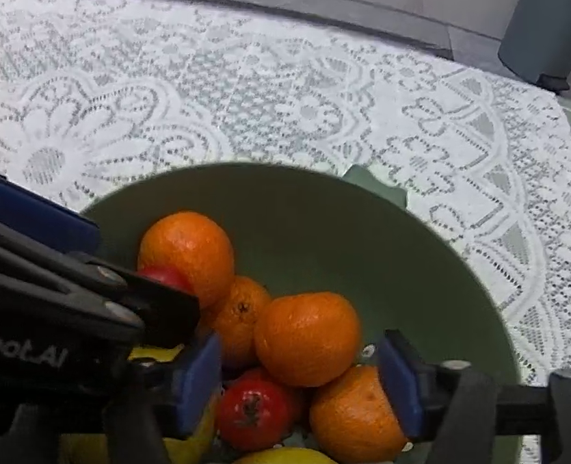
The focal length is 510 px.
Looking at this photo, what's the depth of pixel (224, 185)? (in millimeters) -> Its depth is about 237 millimeters.
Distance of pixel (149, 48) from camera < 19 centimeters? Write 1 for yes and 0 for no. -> 0
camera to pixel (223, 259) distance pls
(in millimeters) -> Its depth is about 221 millimeters.
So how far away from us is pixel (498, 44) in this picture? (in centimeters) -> 156.7 centimeters, roughly.
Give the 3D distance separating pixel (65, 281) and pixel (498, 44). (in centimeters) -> Roughly 179.1 centimeters.
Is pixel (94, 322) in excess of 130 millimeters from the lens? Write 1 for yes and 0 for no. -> 0
